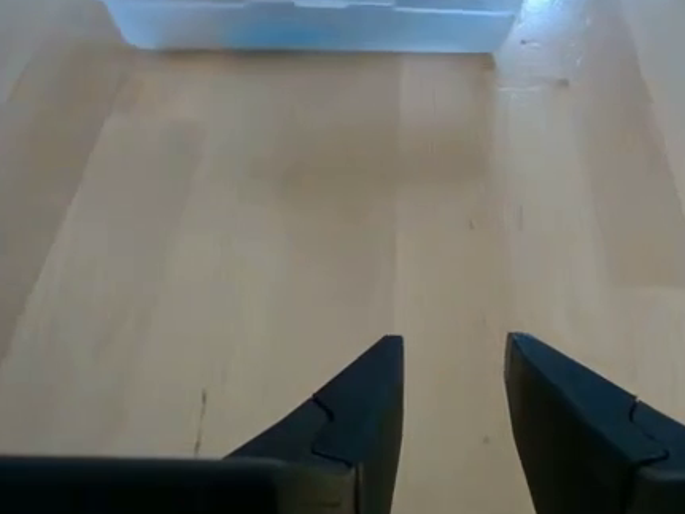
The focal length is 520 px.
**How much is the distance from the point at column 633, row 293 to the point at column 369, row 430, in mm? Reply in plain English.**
The Euclidean distance from the point at column 633, row 293 to the point at column 369, row 430 measures 190 mm.

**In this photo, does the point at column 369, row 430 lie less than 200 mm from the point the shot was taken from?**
yes

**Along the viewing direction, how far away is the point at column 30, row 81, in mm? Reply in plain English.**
The camera's distance to the point at column 30, row 81 comes out to 270 mm.

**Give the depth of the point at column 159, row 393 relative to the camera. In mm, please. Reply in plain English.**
The depth at the point at column 159, row 393 is 196 mm.

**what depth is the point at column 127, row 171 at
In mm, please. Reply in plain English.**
The range from the camera to the point at column 127, row 171 is 251 mm.

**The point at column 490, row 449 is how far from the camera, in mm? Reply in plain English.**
From the viewpoint of this photo, the point at column 490, row 449 is 181 mm away.

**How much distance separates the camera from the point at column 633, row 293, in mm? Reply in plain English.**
The point at column 633, row 293 appears at a camera distance of 210 mm.

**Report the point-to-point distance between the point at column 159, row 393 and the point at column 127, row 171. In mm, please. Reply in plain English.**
The 3D distance between the point at column 159, row 393 and the point at column 127, row 171 comes to 111 mm.

